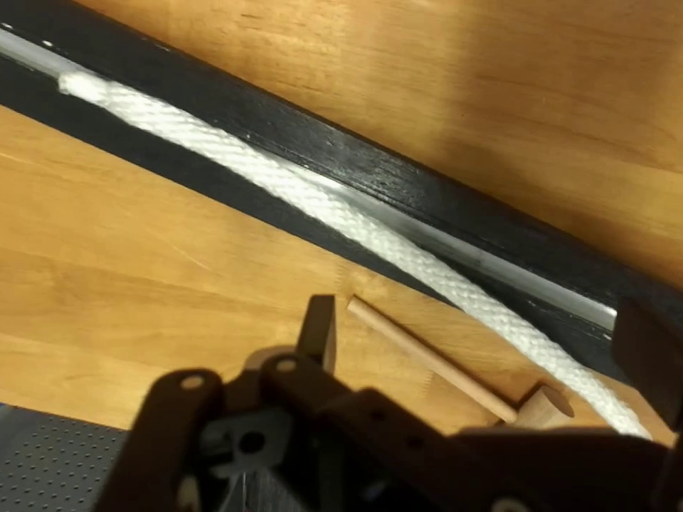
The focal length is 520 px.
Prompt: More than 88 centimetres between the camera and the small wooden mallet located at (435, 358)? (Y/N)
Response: N

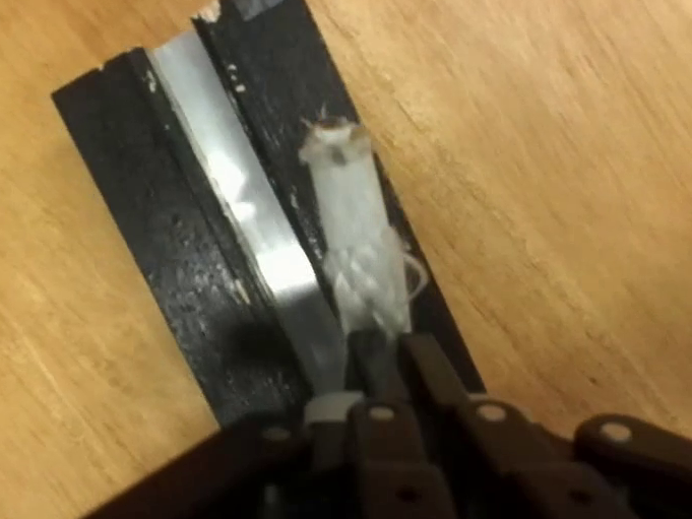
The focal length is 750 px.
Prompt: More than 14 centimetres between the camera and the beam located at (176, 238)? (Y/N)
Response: Y

